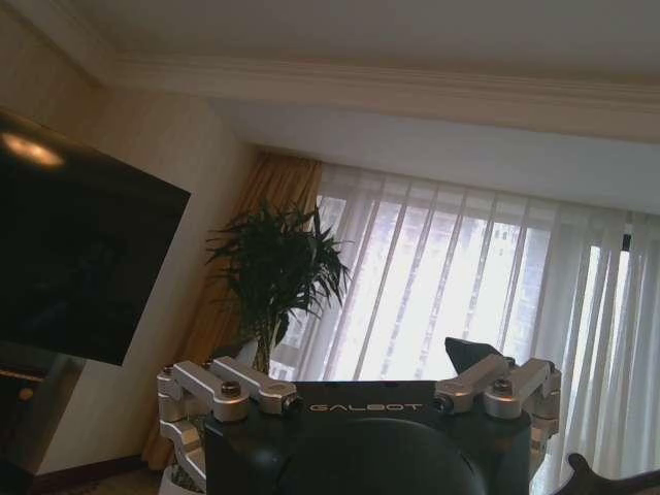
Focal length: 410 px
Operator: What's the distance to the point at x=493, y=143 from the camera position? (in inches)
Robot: Roughly 78.7 inches.
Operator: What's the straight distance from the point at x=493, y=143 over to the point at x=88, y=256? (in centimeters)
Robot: Roughly 202.0 centimeters.
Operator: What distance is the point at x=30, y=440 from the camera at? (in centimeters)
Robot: Roughly 202.1 centimeters.
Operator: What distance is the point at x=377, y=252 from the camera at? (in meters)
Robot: Roughly 2.742 meters.
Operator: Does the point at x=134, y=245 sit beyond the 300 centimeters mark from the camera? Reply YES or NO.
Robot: NO.
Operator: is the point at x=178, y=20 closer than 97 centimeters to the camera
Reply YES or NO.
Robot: NO.
